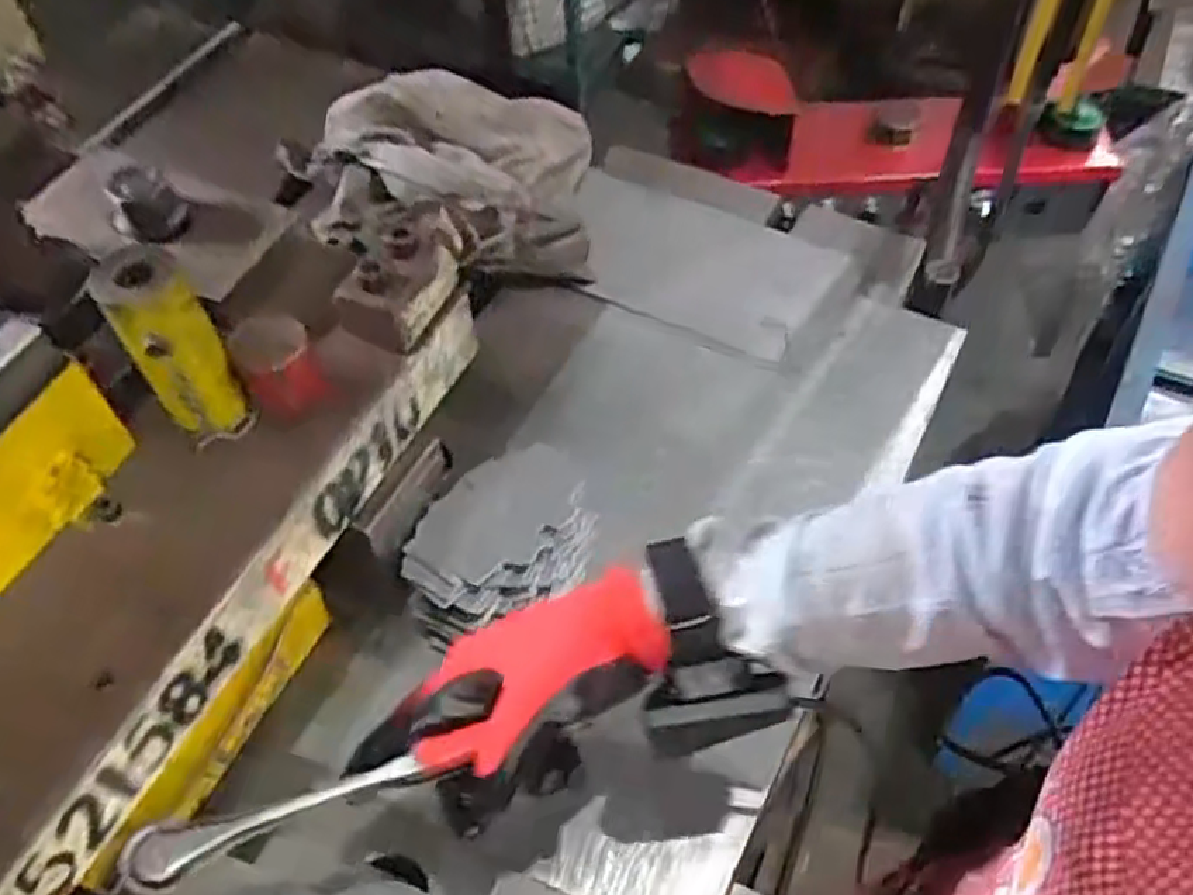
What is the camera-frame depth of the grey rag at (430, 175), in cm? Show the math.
Edge pixels: (302, 171), (581, 213)
True span across the view ≈ 22.7 cm
Apparent span = sqrt((581 - 302)^2 + (213 - 171)^2) = 282 px
Focal length ≈ 970 px
Depth = focal length * true span / apparent span = 970 * 22.7 / 282 = 78.1 cm
